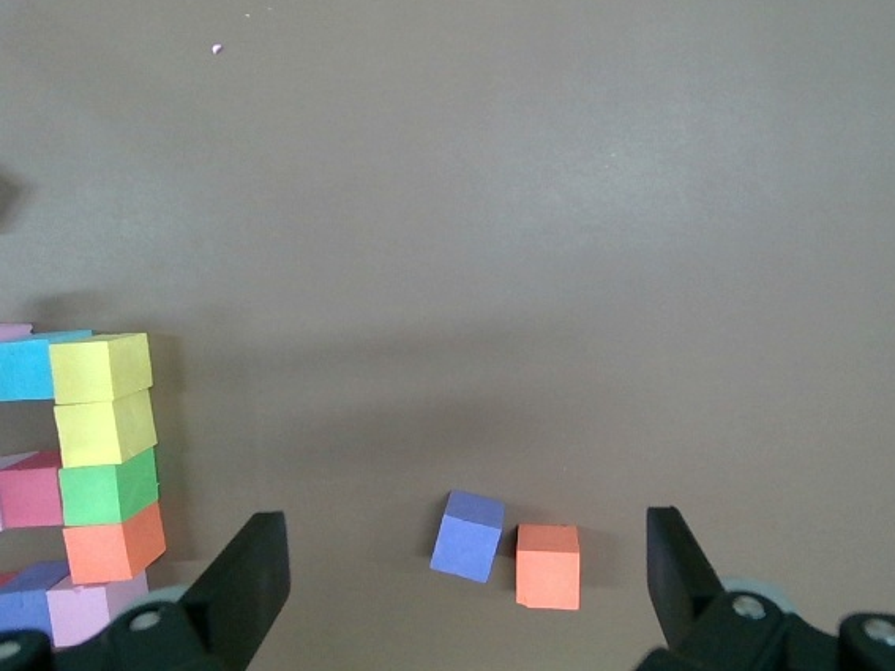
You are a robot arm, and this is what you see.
If a tool sweeps the yellow block at (97, 370) rightward in the camera image, does the yellow block at (97, 370) get closer to the orange block at (548, 548)?
Yes
In the camera image, which way should you not move to go from the orange block at (548, 548) toward the purple block at (82, 611), left or right?
Right
To find the purple block at (82, 611) in a copy of this photo rotated 180 degrees, should you look on the left or right?
Right
Which half of the photo could you skip when looking for the yellow block at (97, 370), left or right?
Right
Is the right half of the image free of the green block at (100, 493)?
Yes
